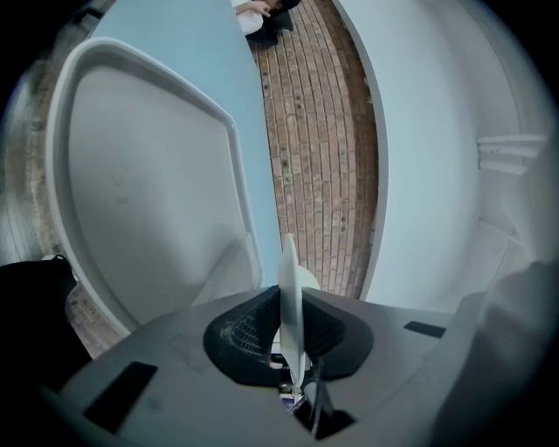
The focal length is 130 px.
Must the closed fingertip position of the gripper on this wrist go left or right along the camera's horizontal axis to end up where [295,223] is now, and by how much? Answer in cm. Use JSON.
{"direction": "right", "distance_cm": 8.8}

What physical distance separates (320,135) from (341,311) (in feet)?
2.888

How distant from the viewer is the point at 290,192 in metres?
0.820

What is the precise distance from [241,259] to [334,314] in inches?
7.06

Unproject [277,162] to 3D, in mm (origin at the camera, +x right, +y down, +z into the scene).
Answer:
(-25, -367, 764)

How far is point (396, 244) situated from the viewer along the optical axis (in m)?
0.755

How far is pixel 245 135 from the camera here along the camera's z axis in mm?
334

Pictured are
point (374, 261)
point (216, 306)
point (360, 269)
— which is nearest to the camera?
point (216, 306)

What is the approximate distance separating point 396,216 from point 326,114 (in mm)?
784

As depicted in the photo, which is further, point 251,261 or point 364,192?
point 364,192

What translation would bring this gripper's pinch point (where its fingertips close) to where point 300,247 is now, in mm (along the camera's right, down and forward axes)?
(134, 128, 833)

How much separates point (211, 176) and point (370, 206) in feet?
3.200

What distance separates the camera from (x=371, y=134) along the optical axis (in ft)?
2.164

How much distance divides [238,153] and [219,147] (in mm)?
44

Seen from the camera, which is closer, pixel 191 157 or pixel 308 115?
pixel 191 157

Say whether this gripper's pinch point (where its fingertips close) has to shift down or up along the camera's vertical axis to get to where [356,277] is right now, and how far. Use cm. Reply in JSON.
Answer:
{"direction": "down", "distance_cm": 42.5}

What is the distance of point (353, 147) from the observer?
0.701 meters

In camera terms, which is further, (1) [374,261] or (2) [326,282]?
(2) [326,282]

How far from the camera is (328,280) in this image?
3.395ft

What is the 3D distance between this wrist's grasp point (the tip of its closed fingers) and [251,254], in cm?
16.0

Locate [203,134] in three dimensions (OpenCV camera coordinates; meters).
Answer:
(-0.093, -0.105, 0.127)

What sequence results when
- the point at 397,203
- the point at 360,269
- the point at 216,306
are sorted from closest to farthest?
the point at 216,306 < the point at 397,203 < the point at 360,269

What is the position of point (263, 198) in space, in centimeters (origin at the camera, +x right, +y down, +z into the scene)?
(-7.0, -9.3, 50.0)

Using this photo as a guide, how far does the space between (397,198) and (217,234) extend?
960mm

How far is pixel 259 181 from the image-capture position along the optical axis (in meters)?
0.464

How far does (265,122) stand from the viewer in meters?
0.655

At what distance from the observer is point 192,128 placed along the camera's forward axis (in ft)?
0.351
